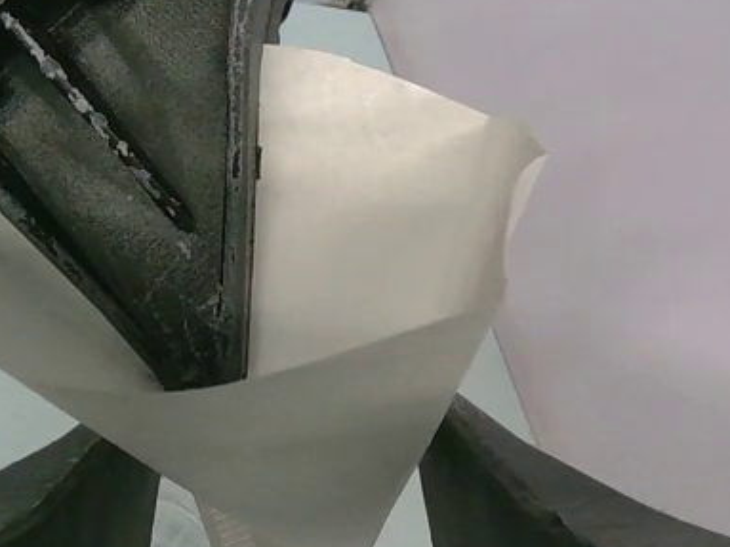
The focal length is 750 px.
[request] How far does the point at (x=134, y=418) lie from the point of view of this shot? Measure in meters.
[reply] 0.117 meters or so.
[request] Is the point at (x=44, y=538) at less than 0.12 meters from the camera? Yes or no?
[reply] Yes
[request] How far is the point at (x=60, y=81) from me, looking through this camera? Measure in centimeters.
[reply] The depth is 12.6 centimeters.
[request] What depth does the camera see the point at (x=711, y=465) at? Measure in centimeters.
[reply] The camera is 60.5 centimeters from the point at (x=711, y=465).
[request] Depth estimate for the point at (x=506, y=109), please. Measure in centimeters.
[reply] That's 75.8 centimeters.
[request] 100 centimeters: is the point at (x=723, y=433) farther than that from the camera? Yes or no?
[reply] No
